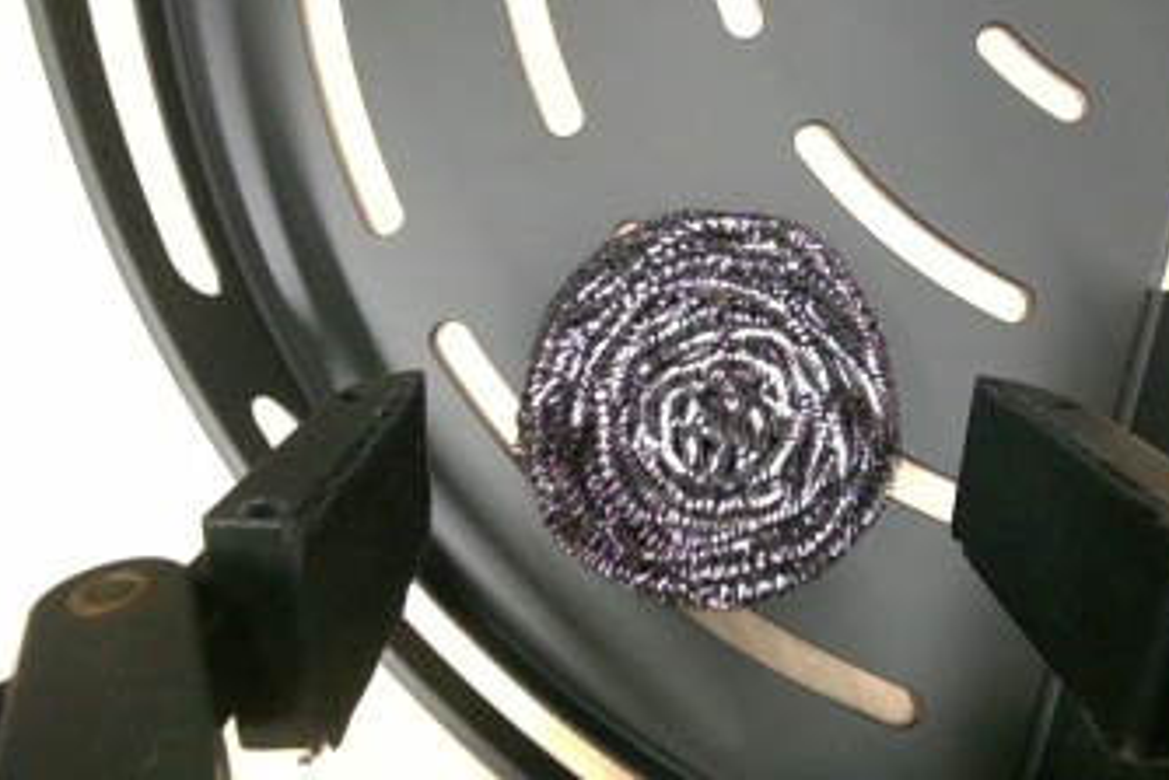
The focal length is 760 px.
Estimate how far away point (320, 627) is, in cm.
6.8
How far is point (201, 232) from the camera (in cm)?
14.5
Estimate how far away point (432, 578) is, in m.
0.15
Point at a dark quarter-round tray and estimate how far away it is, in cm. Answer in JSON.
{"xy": [1037, 194], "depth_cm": 14.5}
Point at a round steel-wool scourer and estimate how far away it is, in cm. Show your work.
Pixel: (708, 417)
Edge pixels: (708, 215), (708, 606)
Size in the image = 606 − 215 = 391 px
Physical size ≈ 5.9 cm
Distance = focal length × physical size ÷ size in the image = 760 × 5.9 ÷ 391 = 11.5 cm
